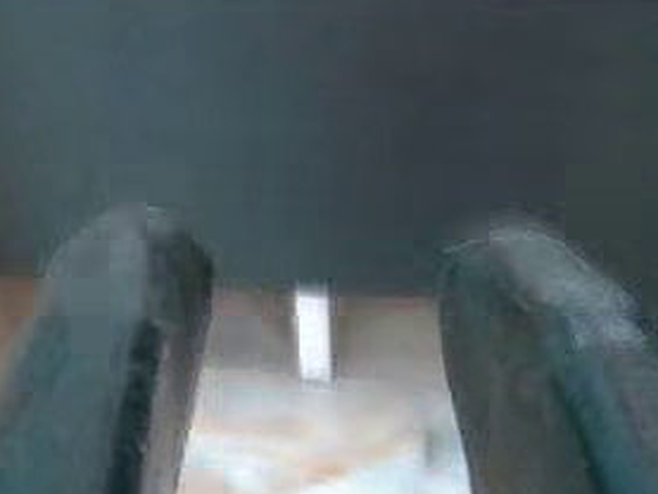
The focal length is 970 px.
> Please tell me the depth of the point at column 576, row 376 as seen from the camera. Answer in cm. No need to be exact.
7 centimeters.
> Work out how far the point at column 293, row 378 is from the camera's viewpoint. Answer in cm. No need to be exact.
114 centimeters.
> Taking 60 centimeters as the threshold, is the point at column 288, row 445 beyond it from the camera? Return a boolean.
True
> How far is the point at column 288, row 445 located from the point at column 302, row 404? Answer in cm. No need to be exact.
6 centimeters.
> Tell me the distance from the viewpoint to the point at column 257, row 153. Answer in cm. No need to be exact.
84 centimeters.
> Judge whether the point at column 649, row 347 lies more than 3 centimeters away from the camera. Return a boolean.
True
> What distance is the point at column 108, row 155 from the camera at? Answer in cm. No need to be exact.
86 centimeters.
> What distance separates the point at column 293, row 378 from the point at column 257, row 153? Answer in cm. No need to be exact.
39 centimeters.
